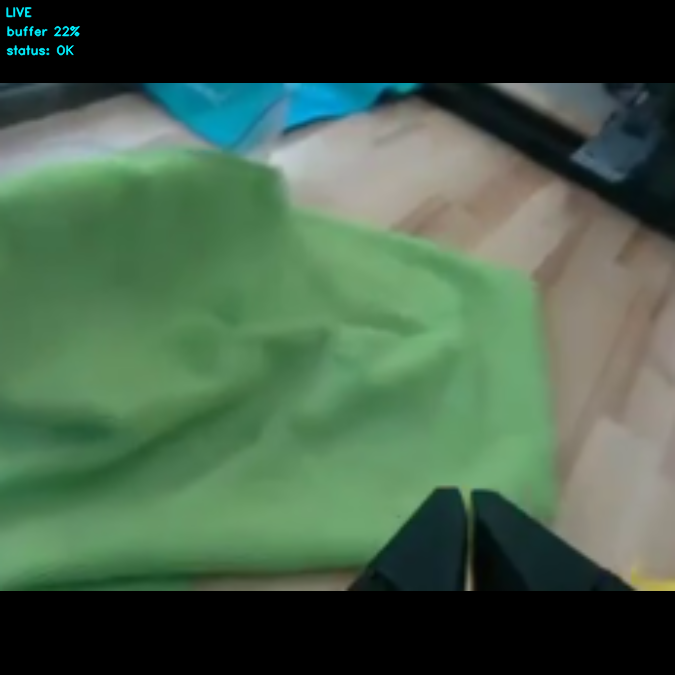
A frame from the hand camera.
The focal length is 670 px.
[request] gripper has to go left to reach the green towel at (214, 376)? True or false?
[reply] true
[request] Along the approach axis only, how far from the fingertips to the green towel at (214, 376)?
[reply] About 189 millimeters, forward only.
